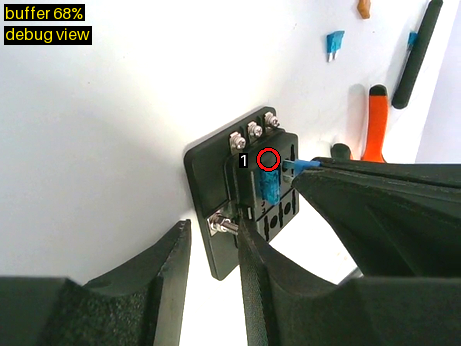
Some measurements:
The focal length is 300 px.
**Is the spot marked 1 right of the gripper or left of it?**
right

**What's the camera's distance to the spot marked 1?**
~15.5 cm

